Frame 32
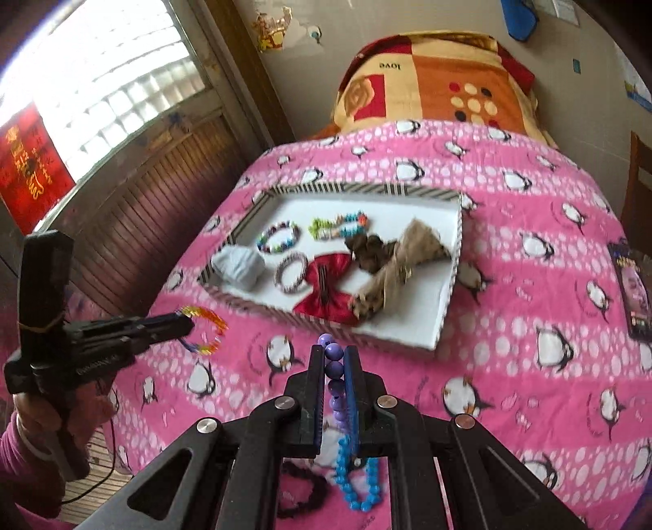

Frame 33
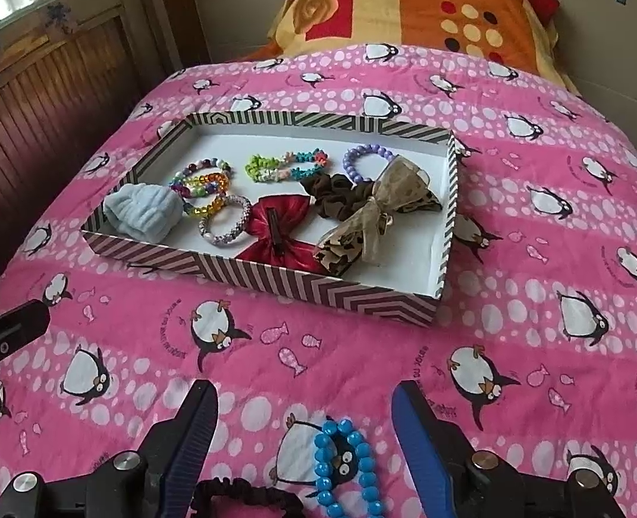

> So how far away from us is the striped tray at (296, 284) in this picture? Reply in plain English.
From the lens, the striped tray at (296, 284) is about 25.4 cm away.
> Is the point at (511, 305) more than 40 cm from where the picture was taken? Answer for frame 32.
No.
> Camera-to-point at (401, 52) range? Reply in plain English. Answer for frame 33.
Measured from the camera, the point at (401, 52) is 49.5 cm away.
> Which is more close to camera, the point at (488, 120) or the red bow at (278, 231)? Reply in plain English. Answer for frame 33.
Between the point at (488, 120) and the red bow at (278, 231), the one that comes first in depth is the red bow at (278, 231).
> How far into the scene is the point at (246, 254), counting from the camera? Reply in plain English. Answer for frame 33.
From where the picture was taken, the point at (246, 254) is about 28.7 cm away.
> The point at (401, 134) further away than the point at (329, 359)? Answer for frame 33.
Yes.
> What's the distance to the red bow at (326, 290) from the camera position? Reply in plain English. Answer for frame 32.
The distance between the lens and the red bow at (326, 290) is 27.6 cm.
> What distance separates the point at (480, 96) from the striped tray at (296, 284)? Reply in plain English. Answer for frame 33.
The distance separating the point at (480, 96) and the striped tray at (296, 284) is roughly 39.9 cm.
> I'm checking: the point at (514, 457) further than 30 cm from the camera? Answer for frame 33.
No.
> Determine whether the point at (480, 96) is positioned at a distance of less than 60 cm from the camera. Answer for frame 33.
Yes.
